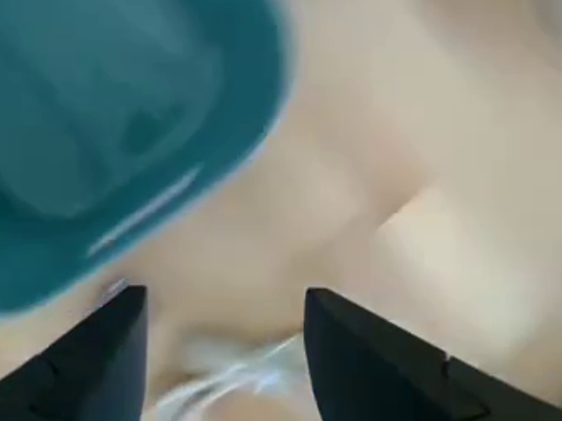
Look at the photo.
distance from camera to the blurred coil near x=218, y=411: 13in.
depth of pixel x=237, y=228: 13in.
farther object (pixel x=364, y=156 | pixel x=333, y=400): Pixel x=364, y=156.
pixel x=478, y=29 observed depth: 13in.
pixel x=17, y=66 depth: 12in.
